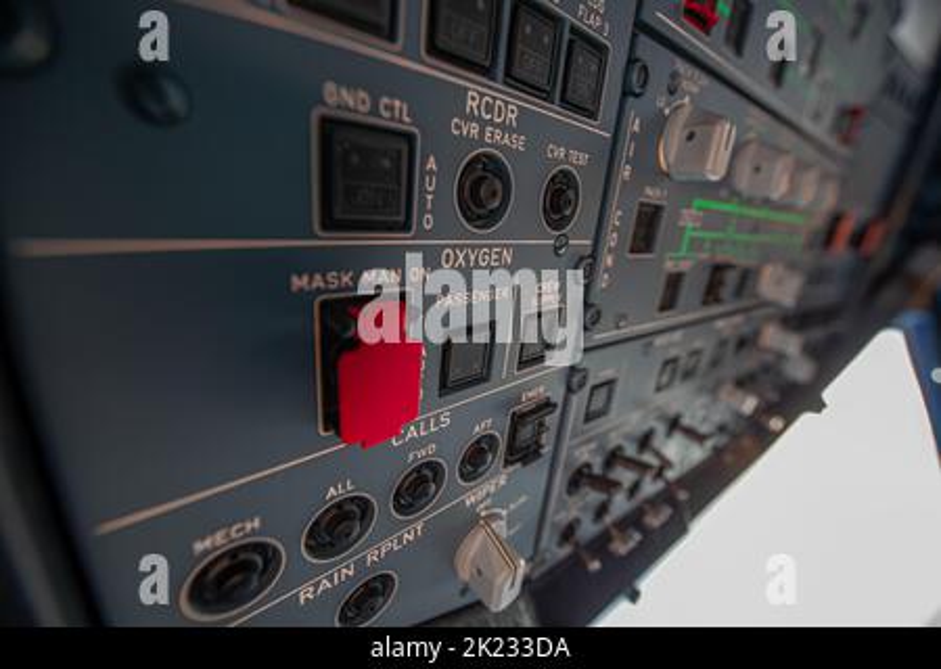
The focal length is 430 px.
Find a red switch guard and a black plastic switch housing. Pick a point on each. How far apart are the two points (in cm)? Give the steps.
Red switch guard: at (379, 387), depth ~ 8.0 cm
Black plastic switch housing: at (364, 178), depth ~ 7.8 cm
Difference across the image ~ 3.8 cm
Depth difference = 8.0 - 7.8 = 0.2 cm
Total distance = sqrt(difference across the image**2 + depth difference**2) = sqrt(3.8**2 + 0.2**2) = 3.8 cm
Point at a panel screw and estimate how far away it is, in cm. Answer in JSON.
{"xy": [157, 95], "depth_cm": 5.7}
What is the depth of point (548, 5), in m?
0.092
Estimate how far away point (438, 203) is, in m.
0.090
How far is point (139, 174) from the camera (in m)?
0.060
